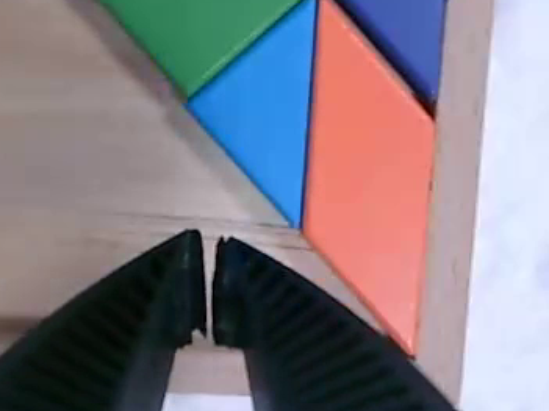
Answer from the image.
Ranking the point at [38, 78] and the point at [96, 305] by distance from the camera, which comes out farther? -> Of the pair the point at [38, 78] and the point at [96, 305], the one farther out is the point at [38, 78].
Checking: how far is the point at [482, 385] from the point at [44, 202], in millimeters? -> Straight-line distance, the point at [482, 385] to the point at [44, 202]: 101 mm.
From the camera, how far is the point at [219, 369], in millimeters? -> Measured from the camera, the point at [219, 369] is 148 mm away.
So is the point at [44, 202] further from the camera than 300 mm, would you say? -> No.
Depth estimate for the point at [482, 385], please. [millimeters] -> The point at [482, 385] sits 157 mm from the camera.
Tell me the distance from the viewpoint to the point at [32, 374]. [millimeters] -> The point at [32, 374] lies at roughly 94 mm from the camera.
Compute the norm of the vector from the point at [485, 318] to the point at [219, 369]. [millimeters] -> Taking depth into account, the point at [485, 318] and the point at [219, 369] are 57 mm apart.
